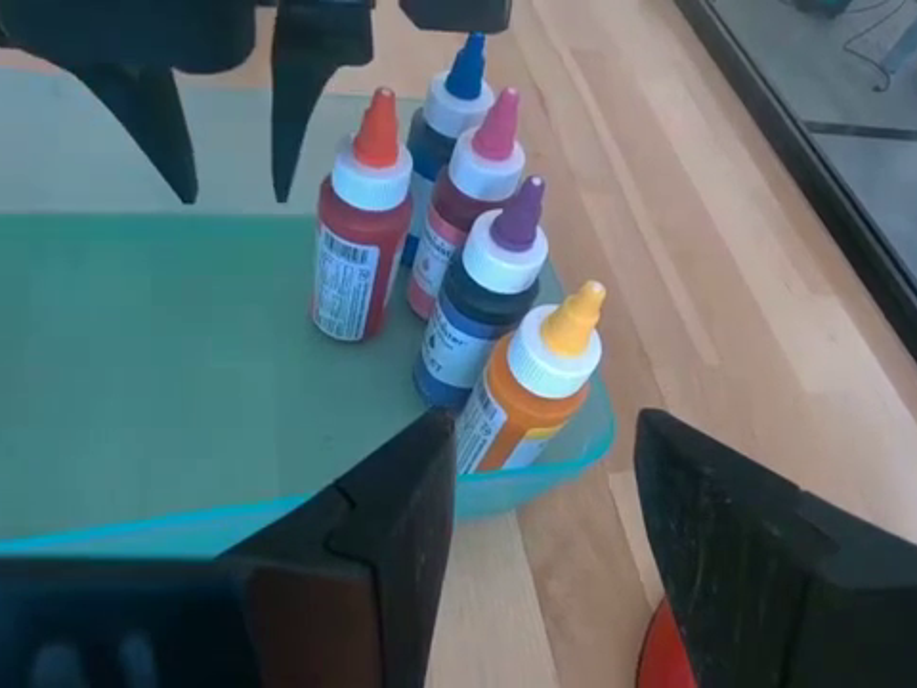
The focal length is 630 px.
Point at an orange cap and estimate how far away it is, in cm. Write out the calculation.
Position in the image: (377, 134)
Endpoints: (376, 90), (376, 167)
Span in pixels = 167 - 90 = 77 px
True span: about 2.4 cm
Distance from the camera = focal length * true span / span in pixels = 630 * 2.4 / 77 = 19.6 cm
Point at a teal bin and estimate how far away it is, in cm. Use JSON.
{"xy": [106, 383], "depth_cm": 24.4}
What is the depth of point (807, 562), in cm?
6.0
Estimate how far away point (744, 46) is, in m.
0.54
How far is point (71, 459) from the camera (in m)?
0.23
